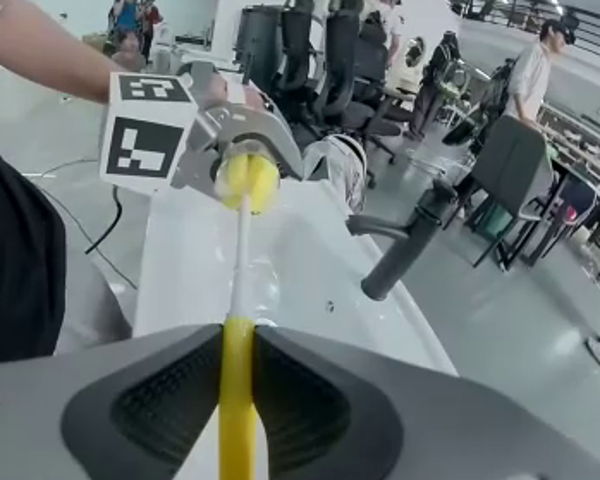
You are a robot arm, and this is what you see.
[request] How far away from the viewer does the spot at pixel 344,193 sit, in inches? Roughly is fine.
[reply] 46 in
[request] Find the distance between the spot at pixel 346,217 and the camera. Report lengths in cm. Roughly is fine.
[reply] 54 cm
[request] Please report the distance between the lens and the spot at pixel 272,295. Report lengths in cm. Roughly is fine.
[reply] 42 cm
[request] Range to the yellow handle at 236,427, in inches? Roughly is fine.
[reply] 4 in
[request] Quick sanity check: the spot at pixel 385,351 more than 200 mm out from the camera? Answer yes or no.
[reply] yes
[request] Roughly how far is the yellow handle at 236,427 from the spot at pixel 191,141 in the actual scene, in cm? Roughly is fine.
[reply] 20 cm
